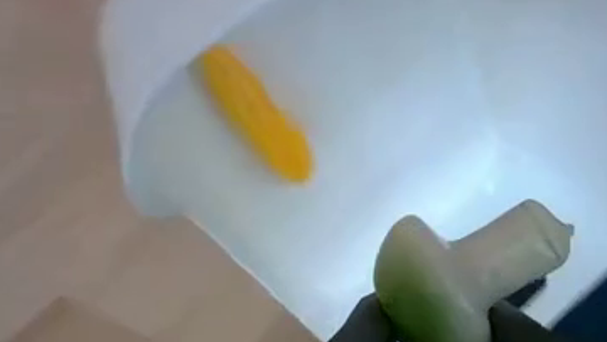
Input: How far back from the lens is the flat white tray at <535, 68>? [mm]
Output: 219 millimeters
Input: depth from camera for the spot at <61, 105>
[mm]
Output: 175 millimeters
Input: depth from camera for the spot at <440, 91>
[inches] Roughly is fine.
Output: 9 inches
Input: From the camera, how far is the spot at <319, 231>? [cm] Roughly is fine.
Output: 25 centimeters
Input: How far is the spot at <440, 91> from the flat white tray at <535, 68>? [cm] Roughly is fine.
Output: 4 centimeters
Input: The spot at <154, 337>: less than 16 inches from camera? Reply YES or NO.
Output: YES
